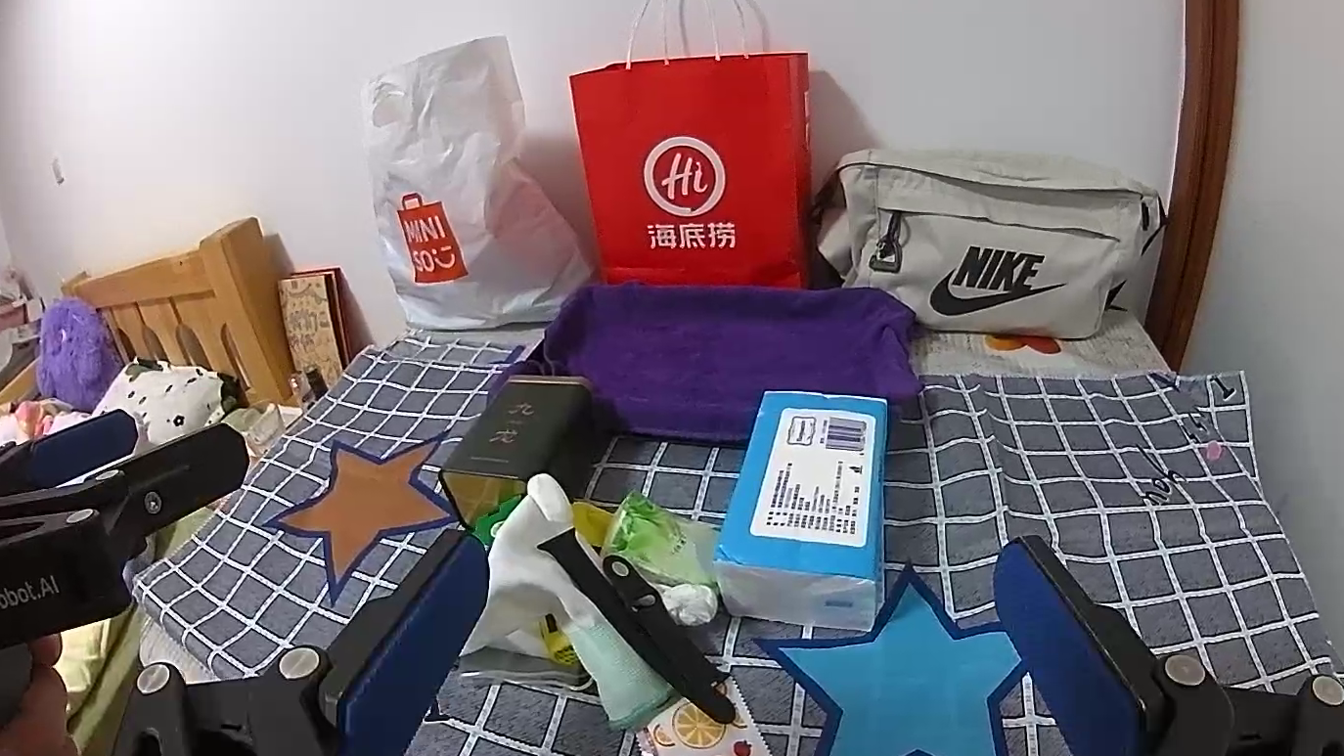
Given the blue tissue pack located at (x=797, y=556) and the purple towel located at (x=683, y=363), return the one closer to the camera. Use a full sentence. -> Comparing the blue tissue pack located at (x=797, y=556) and the purple towel located at (x=683, y=363), the smaller distance from the camera belongs to the blue tissue pack.
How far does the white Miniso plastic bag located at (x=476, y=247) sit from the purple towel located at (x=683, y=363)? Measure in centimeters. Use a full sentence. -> The purple towel located at (x=683, y=363) and the white Miniso plastic bag located at (x=476, y=247) are 25.0 cm apart.
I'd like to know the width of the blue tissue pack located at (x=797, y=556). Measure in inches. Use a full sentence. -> Measured across, the blue tissue pack located at (x=797, y=556) comes to 3.5 in.
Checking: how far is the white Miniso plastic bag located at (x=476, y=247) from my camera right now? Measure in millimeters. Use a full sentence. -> The distance between the lens and the white Miniso plastic bag located at (x=476, y=247) is 577 mm.
